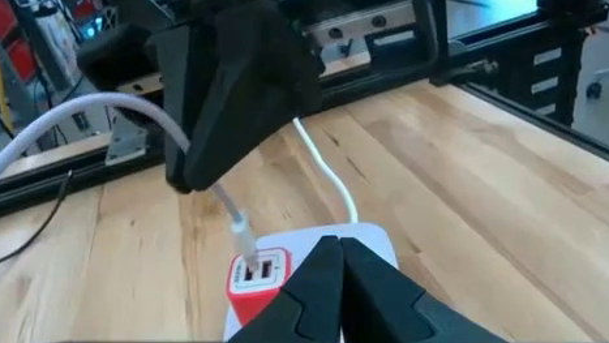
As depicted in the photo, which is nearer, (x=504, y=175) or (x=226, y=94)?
(x=226, y=94)

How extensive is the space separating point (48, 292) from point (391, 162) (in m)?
0.337

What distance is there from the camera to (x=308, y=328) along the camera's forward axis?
0.198ft

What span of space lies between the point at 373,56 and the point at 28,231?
438mm

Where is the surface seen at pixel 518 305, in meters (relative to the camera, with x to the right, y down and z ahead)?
(0.132, 0.083, 0.256)

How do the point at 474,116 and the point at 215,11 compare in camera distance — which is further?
the point at 474,116

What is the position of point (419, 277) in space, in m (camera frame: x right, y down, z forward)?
(0.080, 0.074, 0.292)

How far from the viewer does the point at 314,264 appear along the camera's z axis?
8.6 centimetres

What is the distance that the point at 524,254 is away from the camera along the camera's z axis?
28.7cm

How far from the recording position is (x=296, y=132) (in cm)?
52.5

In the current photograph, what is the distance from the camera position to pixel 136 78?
0.807ft

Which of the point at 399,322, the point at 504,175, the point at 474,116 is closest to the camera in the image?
the point at 399,322

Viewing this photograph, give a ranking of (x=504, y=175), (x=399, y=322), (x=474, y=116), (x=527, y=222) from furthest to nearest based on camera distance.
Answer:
(x=474, y=116), (x=504, y=175), (x=527, y=222), (x=399, y=322)

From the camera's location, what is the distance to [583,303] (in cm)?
24.8

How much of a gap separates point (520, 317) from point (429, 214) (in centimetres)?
11.2

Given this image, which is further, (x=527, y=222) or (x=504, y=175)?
(x=504, y=175)

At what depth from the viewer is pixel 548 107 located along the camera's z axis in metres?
0.645

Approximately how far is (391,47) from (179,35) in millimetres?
104

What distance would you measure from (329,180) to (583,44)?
47.3 centimetres

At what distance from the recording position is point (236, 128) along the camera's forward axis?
0.184 m

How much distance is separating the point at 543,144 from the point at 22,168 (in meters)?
0.647

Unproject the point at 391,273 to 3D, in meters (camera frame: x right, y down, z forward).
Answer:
(0.017, 0.020, 0.082)

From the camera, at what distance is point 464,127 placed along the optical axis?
45.1cm
